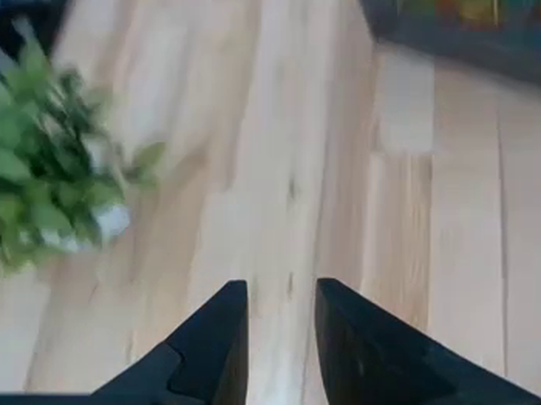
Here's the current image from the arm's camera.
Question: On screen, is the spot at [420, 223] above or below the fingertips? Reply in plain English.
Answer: The spot at [420, 223] appears above the fingertips in the 2D image.

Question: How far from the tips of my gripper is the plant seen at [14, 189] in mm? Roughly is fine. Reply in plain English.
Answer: Estimated at 254 millimetres.

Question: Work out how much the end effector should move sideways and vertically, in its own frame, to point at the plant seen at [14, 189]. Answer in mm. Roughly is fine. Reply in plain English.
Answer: It's 151 millimetres left and 36 millimetres down.

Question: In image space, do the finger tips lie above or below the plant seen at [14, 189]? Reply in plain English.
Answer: In the photo, the finger tips are below the plant seen at [14, 189].

